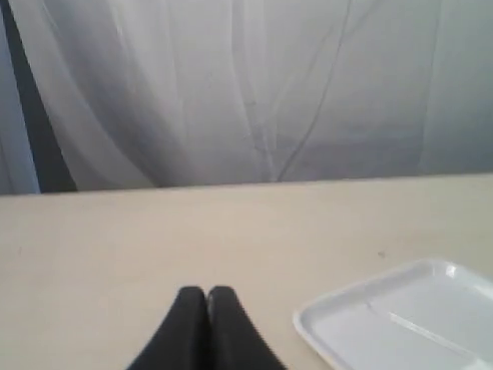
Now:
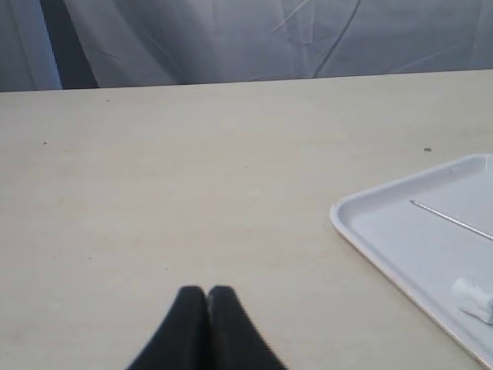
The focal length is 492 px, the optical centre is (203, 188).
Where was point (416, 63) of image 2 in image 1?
[371, 169]
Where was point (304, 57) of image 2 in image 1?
[269, 163]
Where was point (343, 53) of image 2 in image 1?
[304, 160]
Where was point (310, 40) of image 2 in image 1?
[273, 148]
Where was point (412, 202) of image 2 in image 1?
[368, 306]
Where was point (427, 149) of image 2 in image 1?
[381, 254]
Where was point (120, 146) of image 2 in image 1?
[95, 251]
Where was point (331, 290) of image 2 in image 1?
out of view
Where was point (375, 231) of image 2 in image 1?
[334, 335]
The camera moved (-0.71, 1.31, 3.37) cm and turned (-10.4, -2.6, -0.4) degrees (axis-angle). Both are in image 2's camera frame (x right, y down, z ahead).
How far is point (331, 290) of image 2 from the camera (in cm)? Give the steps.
In image 1: out of view, so can't triangulate
Depth ≈ 34.6 cm
